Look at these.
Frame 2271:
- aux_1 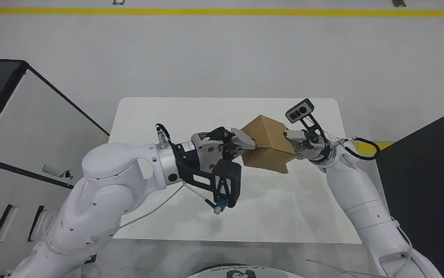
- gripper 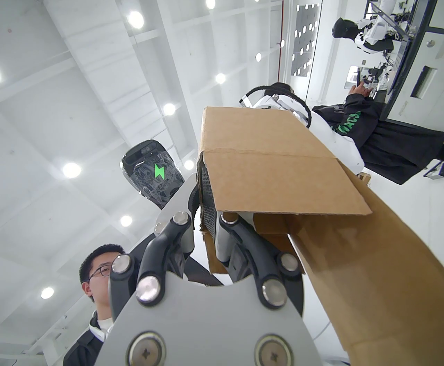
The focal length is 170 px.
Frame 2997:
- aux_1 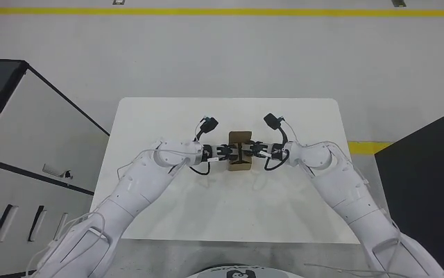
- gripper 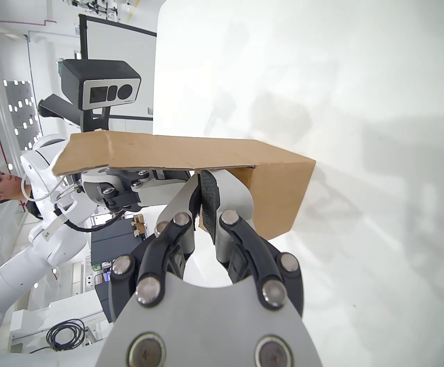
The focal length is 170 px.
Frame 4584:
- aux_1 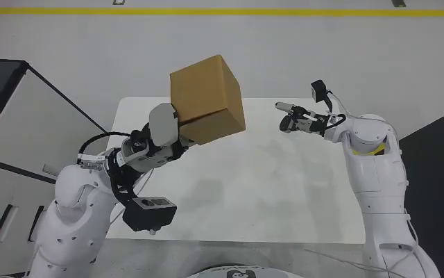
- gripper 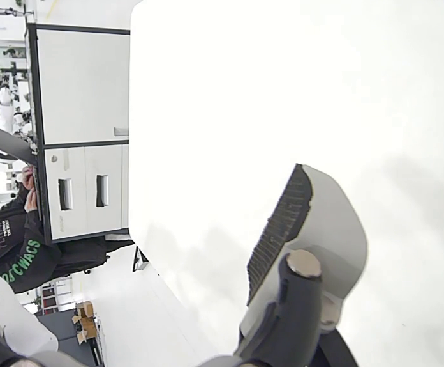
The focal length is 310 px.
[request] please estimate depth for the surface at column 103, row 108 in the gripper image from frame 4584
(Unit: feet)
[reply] 3.0 ft
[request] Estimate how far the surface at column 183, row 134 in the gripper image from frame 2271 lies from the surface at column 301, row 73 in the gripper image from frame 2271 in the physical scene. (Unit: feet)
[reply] 17.8 ft
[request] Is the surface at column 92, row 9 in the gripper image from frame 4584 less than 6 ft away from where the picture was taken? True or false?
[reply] false
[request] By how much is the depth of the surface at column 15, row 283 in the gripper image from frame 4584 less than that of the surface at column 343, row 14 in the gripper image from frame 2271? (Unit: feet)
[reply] 11.0 ft
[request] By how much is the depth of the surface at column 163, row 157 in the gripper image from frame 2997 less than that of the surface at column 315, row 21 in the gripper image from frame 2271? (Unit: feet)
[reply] 15.4 ft
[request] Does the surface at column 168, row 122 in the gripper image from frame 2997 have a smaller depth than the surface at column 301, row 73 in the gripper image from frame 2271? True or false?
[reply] true
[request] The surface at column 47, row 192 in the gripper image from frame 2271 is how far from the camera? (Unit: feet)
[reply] 8.4 ft
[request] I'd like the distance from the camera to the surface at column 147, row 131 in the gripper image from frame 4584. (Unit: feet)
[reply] 2.2 ft
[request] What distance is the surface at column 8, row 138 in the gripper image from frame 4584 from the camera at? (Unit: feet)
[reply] 3.0 ft
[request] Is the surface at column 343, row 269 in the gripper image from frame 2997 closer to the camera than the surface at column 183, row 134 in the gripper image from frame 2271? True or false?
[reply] true
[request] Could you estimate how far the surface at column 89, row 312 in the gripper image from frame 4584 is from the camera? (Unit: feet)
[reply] 13.2 ft
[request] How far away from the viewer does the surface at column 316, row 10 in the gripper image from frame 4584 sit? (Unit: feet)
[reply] 1.0 ft
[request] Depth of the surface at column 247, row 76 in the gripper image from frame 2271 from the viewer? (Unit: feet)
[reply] 16.5 ft
